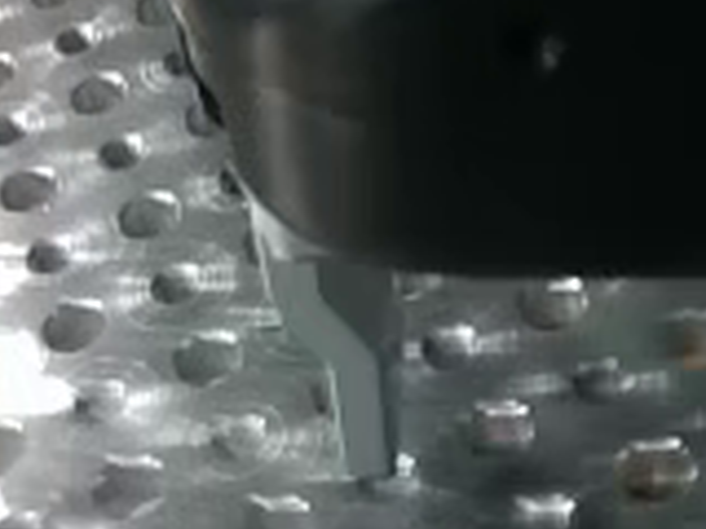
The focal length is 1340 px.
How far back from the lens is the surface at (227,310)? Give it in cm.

17.8 cm

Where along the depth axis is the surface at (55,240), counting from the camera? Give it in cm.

19.2 cm

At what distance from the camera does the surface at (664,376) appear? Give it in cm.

15.8 cm

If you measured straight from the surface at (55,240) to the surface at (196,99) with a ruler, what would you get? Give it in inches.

1.2 in

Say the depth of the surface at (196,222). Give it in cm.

18.9 cm

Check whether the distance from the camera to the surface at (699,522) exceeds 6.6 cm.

yep

